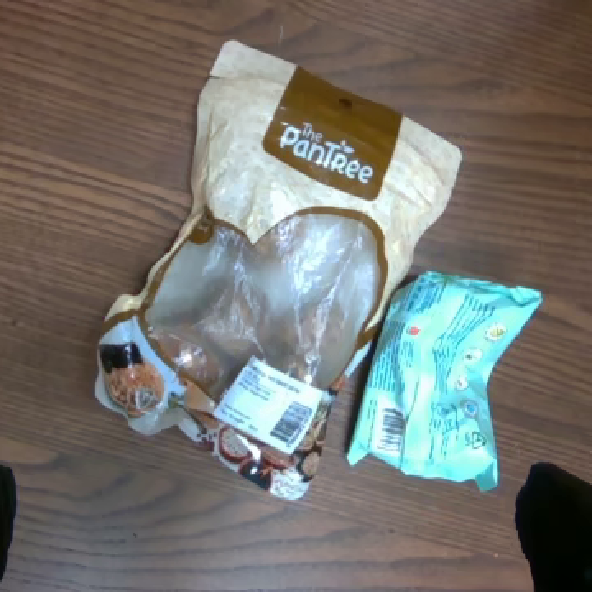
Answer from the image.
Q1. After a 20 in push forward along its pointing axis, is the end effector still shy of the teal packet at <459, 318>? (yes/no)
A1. No

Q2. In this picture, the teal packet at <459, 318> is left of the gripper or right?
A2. Right

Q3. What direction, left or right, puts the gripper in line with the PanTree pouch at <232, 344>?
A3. Left

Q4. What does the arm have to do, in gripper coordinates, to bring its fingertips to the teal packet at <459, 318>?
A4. 10.7 cm to the right, 6.4 cm down, 18.2 cm forward

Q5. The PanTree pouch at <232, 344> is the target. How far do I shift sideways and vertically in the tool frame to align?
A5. 1.4 cm to the left, 7.2 cm down

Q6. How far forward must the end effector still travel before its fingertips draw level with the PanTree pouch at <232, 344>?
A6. 16.8 cm

